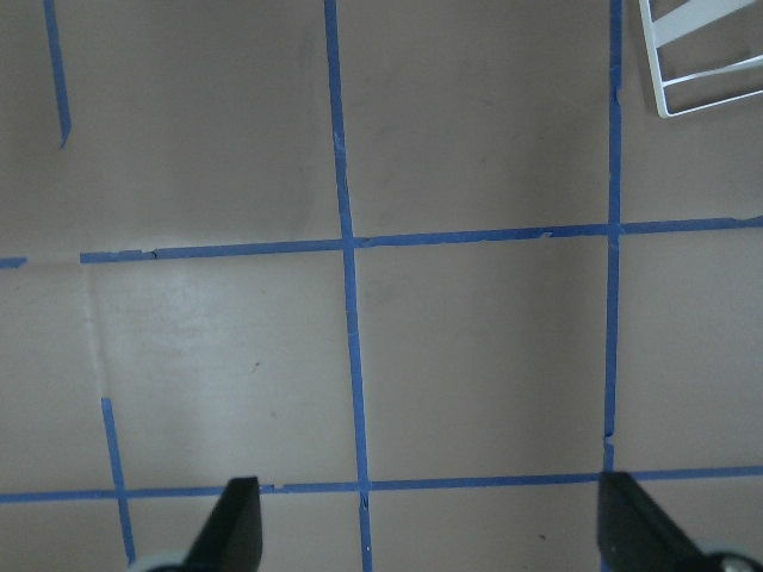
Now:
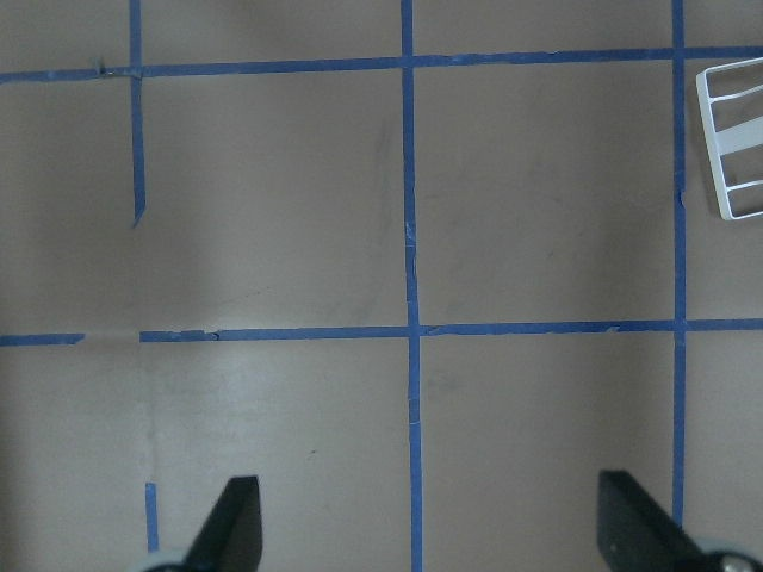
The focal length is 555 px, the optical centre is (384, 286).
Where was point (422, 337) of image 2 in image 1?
[356, 249]
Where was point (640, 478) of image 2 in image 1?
[574, 379]
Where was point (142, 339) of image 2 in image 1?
[83, 260]
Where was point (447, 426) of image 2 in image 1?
[385, 335]
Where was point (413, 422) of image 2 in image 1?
[351, 332]
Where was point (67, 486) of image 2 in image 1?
[27, 403]
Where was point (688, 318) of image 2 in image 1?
[622, 222]
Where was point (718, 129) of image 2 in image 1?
[655, 17]
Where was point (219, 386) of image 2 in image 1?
[162, 304]
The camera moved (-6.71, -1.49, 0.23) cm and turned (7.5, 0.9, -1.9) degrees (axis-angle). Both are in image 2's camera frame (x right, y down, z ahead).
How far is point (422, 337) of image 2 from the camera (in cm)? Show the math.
Match in image 1: (356, 249)
Lens distortion: small
Corrected for the turn = (356, 249) rotated by (-7.5, -0.9, 1.9) degrees = (347, 321)
Parallax in x = 347 - 422 = -75 px
Pixels from centre = 347 - 384 = -37 px
Depth = (focal length · move right - pixels from centre · move ahead) / parallax = (555 · (-6.71) - (-37) · 0.23) / (-75) = (-3724.05 - (-8.51)) / (-75) = -3715.54 / (-75) = 49.5 cm
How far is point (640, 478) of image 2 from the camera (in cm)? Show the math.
Match in image 1: (574, 379)
Lens distortion: small
Corrected for the turn = (574, 379) rotated by (-7.5, -0.9, 1.9) degrees = (566, 461)
Parallax in x = 566 - 640 = -74 px
Pixels from centre = 566 - 384 = 182 px
Depth = (focal length · move right - pixels from centre · move ahead) / parallax = (555 · (-6.71) - 182 · 0.23) / (-74) = (-3724.05 - 41.86) / (-74) = -3765.91 / (-74) = 50.9 cm
